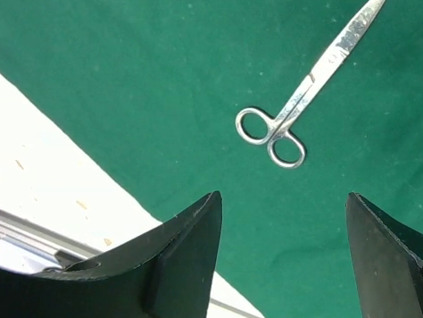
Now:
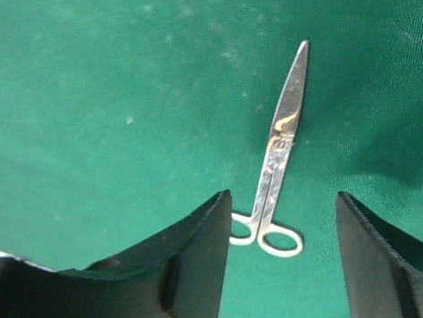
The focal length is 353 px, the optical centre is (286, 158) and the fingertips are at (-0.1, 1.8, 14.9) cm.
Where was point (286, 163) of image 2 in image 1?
[328, 77]
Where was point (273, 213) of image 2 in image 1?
[293, 123]
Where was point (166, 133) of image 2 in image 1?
[245, 17]
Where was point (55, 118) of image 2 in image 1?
out of view
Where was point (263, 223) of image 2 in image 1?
[281, 129]
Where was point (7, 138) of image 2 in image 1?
out of view
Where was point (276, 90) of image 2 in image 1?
[352, 12]
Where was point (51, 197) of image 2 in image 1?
[106, 44]
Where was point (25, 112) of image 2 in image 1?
out of view
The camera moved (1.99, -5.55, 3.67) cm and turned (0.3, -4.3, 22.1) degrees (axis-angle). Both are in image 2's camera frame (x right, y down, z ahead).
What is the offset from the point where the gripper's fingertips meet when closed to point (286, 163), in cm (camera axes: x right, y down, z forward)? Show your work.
Match in image 1: (328, 77)
Lens distortion: small
Without the rotation = (328, 77) rotated by (-0.3, 4.3, -22.1) degrees = (321, 63)
Disparity in y = 63 − 163 = -100 px
Pixels from centre = 63 − 158 = -95 px
Depth = (focal length × move down − pixels from centre × move ahead) ÷ disparity = (353 × (-5.55) − (-95) × 3.67) ÷ (-100) = (-1959.15 − (-348.65)) ÷ (-100) = -1610.5 ÷ (-100) = 16.1 cm
Right of the camera = (x − centre x) × depth ÷ focal length = (286 − 286) × 16.1 ÷ 353 = 0.0 cm
Down from the camera = (y − centre y) × depth ÷ focal length = (163 − 158) × 16.1 ÷ 353 = 0.2 cm
Offset = (right, down, depth) − fingertips = (0.0, 0.2, 16.1) − (-0.1, 1.8, 14.9) = (0.1, -1.6, 1.2) cm
Between the fingers? no
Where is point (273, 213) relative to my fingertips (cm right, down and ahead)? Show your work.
Match in image 1: (293, 123)
Lens distortion: small
Without the rotation = (293, 123) rotated by (-0.3, 4.3, -22.1) degrees = (306, 120)
Disparity in y = 120 − 213 = -93 px
Pixels from centre = 120 − 158 = -38 px
Depth = (focal length × move down − pixels from centre × move ahead) ÷ disparity = (353 × (-5.55) − (-38) × 3.67) ÷ (-93) = (-1959.15 − (-139.46)) ÷ (-93) = -1819.69 ÷ (-93) = 19.6 cm
Right of the camera = (x − centre x) × depth ÷ focal length = (273 − 286) × 19.6 ÷ 353 = -0.7 cm
Down from the camera = (y − centre y) × depth ÷ focal length = (213 − 158) × 19.6 ÷ 353 = 3.1 cm
Offset = (right, down, depth) − fingertips = (-0.7, 3.1, 19.6) − (-0.1, 1.8, 14.9) = (-0.6, 1.3, 4.7) cm
Between the fingers? no
